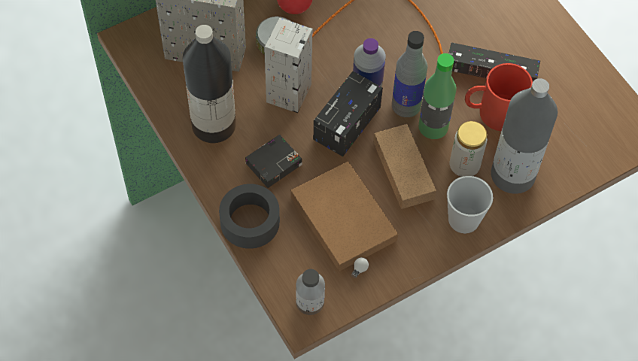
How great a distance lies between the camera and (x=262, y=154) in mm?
2425

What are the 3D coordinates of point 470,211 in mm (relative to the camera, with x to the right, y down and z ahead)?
(290, 60, 2396)

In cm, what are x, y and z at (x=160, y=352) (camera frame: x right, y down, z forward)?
(-38.8, 42.2, 306.7)

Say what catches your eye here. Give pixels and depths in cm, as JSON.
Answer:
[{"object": "box", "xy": [344, 216], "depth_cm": 235.7}]

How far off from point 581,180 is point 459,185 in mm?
267

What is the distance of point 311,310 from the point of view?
227.3 centimetres

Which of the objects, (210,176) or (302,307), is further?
(210,176)

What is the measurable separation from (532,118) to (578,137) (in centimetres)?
31.5

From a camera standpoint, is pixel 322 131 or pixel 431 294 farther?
pixel 431 294

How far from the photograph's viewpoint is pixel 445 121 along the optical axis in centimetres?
242.8

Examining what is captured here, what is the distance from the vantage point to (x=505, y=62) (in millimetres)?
2527

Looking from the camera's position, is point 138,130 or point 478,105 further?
point 138,130

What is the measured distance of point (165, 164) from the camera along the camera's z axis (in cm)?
318.5

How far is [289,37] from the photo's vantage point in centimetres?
235.7

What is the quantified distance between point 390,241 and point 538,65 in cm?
49.4

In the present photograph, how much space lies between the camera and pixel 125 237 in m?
3.219

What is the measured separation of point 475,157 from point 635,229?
1.048 meters

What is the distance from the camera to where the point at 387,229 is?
234.5 centimetres
